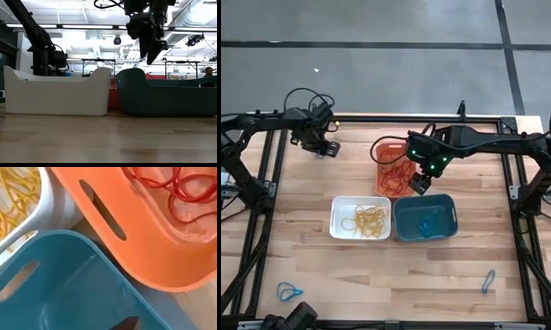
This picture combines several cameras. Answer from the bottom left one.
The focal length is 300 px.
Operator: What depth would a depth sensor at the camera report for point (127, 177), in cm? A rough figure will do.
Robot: 25 cm
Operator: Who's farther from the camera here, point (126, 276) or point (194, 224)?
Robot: Point (194, 224)
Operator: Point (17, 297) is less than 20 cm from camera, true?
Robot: No
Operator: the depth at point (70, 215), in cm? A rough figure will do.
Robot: 24 cm
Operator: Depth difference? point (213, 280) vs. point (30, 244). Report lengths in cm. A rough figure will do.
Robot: 3 cm
